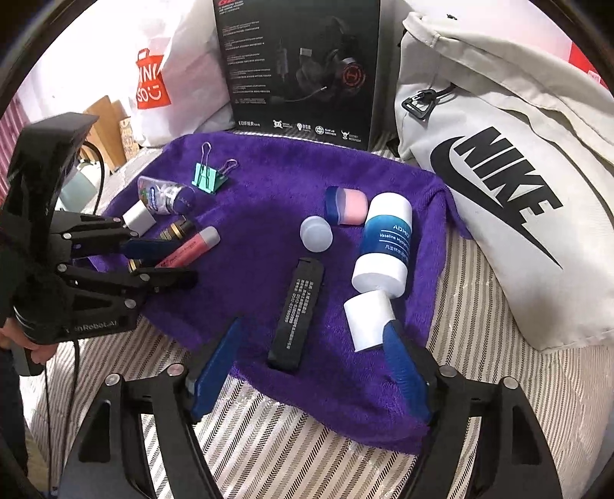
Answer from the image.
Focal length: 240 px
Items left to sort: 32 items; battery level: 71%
Input: In three-dimensional space, how far apart are point column 415, row 287 and the blue-pink case at column 345, row 205? Reply in plain English.
Output: Looks like 8.6 cm.
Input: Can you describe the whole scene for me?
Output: Several small items, including a bottle, a black bar, binder clips and white cylinders, lie on a purple cloth over a striped fabric surface. A white Nike bag sits on the right, with a black headphone box and a plastic bag at the back. A second black gripper reaches in from the left, and open jaws with blue pads are at the bottom.
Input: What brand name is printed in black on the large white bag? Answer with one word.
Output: Nike
Input: How far into the scene is the round white cap at column 317, row 234, counting from the camera? Reply in plain English.
Output: It's 17.0 cm away.
Input: From the camera's point of view, is the blue-pink case at column 345, row 205 or the small white cylinder at column 368, row 319 farther away? Reply in plain English.
Output: The blue-pink case, it's more distant.
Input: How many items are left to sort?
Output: There are 32 items left to sort.
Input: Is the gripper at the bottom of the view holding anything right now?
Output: No, its jaws are open and not holding anything.
Input: What is the distance between the camera and the blue-and-white tube at column 384, row 246? Reply in plain English.
Output: 14.4 cm, roughly.
